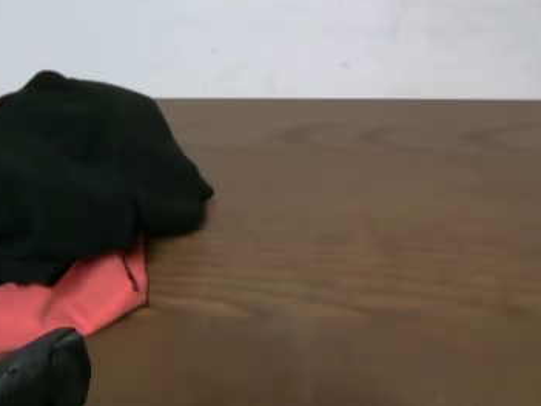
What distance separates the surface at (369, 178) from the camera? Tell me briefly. The z-distance from the camera to the surface at (369, 178) is 0.460 meters.
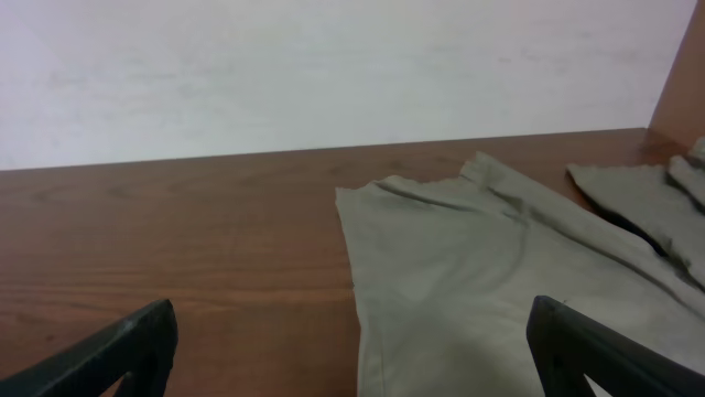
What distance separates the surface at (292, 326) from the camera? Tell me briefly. The z-distance from the camera to the surface at (292, 326) is 0.301 meters.
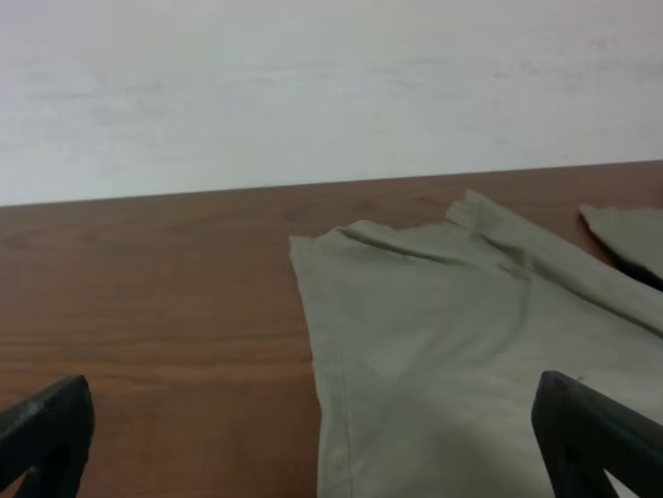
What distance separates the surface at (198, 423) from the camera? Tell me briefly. The z-distance from the camera to the surface at (198, 423) is 0.289 meters.
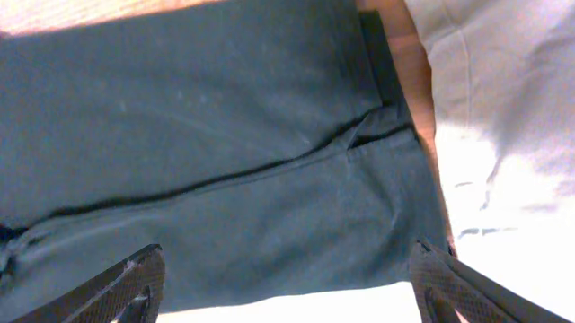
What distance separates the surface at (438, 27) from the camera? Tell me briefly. The z-distance from the camera to the surface at (438, 27) is 0.185 meters.
